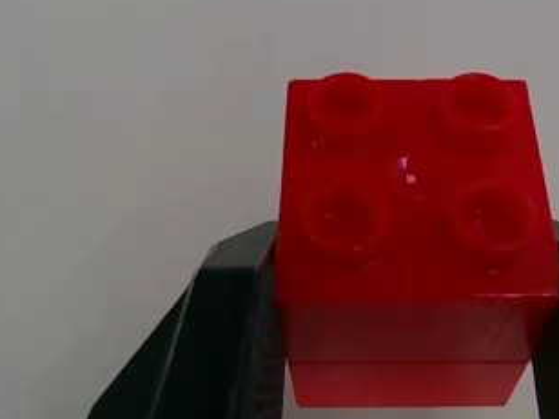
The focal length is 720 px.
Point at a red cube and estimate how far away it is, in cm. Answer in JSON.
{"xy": [418, 269], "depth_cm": 7.7}
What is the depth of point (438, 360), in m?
0.089
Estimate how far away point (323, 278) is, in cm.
7.7
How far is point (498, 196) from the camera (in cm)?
7.8
